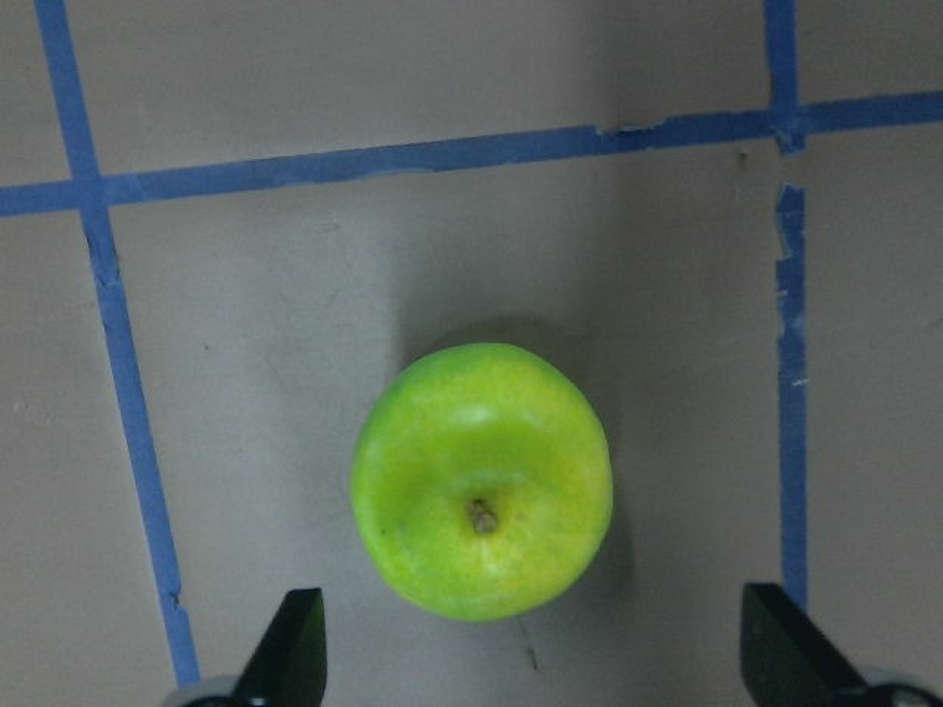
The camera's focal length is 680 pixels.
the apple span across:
8cm.
